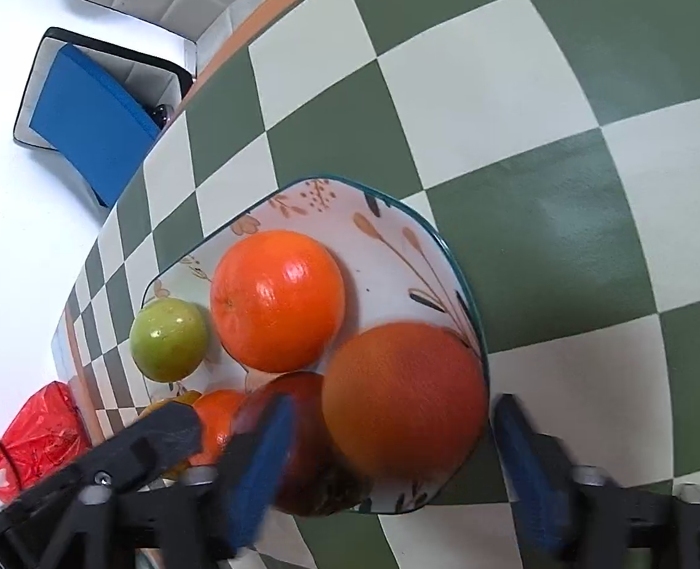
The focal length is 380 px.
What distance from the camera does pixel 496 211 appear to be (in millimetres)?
140

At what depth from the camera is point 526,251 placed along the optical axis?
0.134 m

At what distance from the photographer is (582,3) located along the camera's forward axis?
105 mm

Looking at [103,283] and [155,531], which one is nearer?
[155,531]

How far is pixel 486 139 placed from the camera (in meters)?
0.139

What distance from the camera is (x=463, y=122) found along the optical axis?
0.143m

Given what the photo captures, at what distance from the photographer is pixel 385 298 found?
16.1 cm

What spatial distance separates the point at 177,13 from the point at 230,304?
2.914 ft

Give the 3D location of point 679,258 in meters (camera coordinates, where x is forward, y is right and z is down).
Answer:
(0.099, 0.118, -0.011)

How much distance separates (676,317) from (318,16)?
0.231 metres

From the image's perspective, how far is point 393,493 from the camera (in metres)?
0.150

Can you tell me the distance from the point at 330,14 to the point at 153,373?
9.33 inches

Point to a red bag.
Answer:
(35,438)

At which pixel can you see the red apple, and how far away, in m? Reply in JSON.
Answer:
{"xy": [302, 451], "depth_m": 0.133}

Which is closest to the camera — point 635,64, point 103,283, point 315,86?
point 635,64

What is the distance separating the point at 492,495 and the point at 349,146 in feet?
0.592

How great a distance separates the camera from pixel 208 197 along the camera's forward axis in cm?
24.3

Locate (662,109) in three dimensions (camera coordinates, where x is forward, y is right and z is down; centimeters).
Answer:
(9.5, 11.5, -6.9)

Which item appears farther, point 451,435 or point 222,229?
point 222,229
